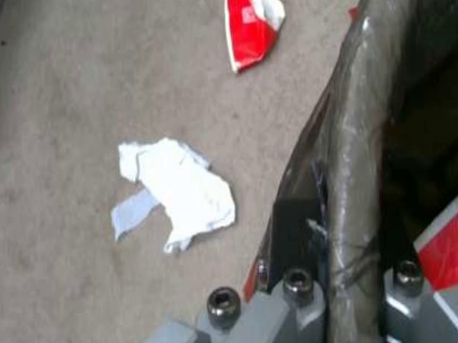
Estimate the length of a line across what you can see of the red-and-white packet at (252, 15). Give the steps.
True size ≈ 10.5 cm
Opposite edges: (225, 18), (285, 13)
Size in the image = √((285 - 225)² + (18 - 13)²) = 60 px
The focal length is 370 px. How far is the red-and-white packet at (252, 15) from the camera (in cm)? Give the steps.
Distance from the camera = focal length · true size / size in the image = 370 · 10.5 / 60 = 64.8 cm
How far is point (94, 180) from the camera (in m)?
0.600
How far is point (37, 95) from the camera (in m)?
0.695
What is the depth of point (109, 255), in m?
0.547
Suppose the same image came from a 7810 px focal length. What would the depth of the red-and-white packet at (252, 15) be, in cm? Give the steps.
Distance from the camera = focal length · true size / size in the image = 7810 · 10.5 / 60 = 1366.8 cm
